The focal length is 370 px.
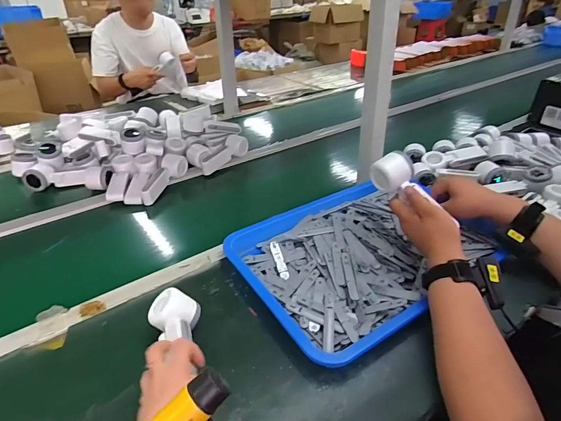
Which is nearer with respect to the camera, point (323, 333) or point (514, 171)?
point (323, 333)

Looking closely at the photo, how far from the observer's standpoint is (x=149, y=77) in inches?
63.61

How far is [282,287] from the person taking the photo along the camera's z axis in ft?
2.023

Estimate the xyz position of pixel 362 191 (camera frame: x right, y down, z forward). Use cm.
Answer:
(17.6, -4.0, 80.4)

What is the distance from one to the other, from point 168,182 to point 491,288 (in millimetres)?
746

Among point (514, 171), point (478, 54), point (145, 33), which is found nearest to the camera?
point (514, 171)

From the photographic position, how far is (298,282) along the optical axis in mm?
617

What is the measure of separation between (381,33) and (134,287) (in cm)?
65.2

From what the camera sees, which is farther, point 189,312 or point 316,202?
point 316,202

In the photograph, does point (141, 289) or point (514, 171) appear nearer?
point (141, 289)

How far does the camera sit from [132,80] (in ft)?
5.321

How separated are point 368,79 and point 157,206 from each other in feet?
1.967

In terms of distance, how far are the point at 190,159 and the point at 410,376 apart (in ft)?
2.453

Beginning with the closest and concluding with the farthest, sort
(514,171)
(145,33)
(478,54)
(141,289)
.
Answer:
(141,289)
(514,171)
(145,33)
(478,54)

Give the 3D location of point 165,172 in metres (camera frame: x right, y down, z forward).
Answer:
(-0.284, -0.094, 0.927)

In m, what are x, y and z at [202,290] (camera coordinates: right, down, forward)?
(-0.132, 0.137, 0.640)

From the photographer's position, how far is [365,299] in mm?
586

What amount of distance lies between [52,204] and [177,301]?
633 millimetres

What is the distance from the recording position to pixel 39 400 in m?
0.497

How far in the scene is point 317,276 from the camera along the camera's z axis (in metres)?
0.616

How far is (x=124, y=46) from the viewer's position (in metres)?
1.748

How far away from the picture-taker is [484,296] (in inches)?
20.46

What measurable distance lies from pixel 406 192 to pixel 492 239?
21.9 centimetres
